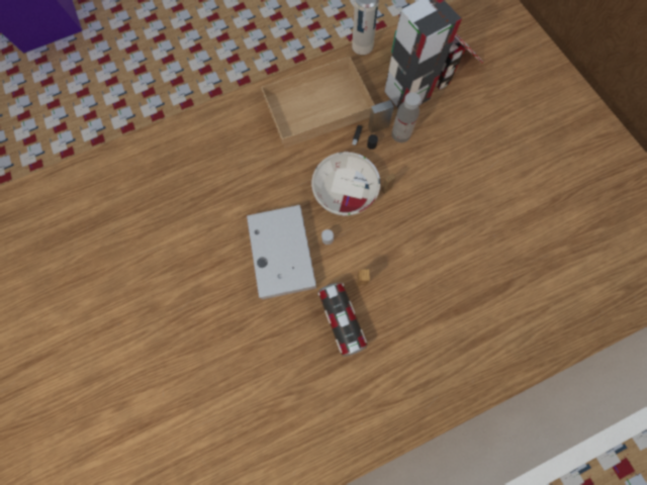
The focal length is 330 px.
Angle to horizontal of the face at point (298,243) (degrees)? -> 0 deg
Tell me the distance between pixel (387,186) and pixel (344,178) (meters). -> 0.104 m
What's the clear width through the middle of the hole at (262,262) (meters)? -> 0.023 m
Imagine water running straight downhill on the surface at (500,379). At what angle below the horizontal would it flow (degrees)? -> 0 deg
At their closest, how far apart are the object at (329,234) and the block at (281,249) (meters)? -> 0.032 m
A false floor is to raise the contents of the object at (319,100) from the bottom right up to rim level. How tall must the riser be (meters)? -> 0.035 m
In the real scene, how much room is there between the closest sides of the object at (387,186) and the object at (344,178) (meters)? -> 0.008 m
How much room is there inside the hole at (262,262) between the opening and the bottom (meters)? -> 0.024 m
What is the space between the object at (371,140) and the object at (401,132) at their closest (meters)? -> 0.041 m
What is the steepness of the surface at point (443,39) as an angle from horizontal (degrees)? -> 90 deg
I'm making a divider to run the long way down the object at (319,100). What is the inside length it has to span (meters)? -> 0.221 m
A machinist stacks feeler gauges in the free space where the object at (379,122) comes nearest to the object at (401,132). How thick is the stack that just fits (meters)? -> 0.012 m
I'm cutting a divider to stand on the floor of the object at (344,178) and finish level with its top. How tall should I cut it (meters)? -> 0.038 m
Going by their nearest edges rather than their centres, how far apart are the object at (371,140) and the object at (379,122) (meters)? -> 0.019 m
